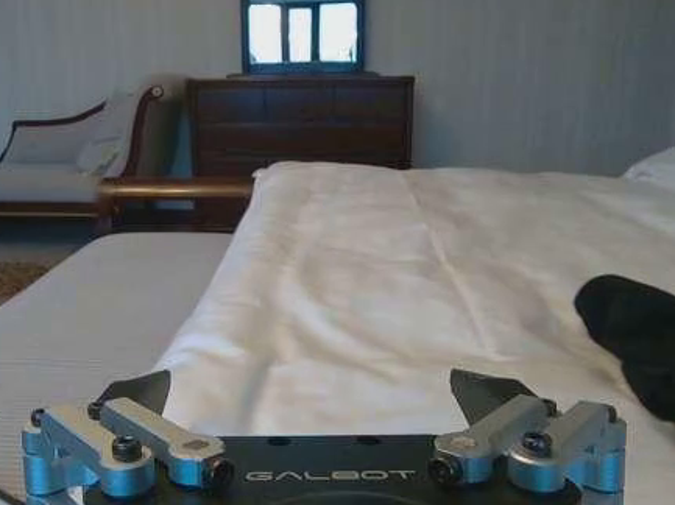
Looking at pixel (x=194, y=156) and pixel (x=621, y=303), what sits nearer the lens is pixel (x=621, y=303).
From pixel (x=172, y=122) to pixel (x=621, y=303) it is 3.00 m.
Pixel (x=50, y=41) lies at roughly 3.46 m from the camera.
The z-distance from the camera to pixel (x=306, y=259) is 0.83 m.
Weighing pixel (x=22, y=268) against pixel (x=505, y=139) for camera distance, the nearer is pixel (x=22, y=268).
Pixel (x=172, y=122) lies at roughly 3.21 m from the camera.
